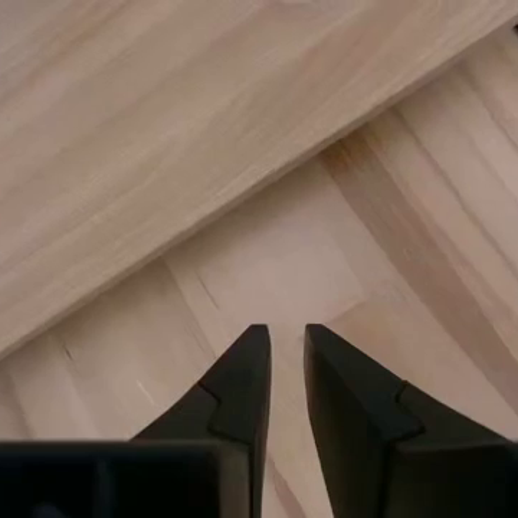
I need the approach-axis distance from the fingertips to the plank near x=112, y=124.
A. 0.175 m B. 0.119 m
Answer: A
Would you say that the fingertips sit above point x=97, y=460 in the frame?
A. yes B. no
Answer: A
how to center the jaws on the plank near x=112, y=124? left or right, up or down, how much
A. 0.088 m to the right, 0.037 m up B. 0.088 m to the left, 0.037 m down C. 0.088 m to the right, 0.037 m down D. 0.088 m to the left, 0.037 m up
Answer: D
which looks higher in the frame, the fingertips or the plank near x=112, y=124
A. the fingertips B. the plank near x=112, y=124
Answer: B
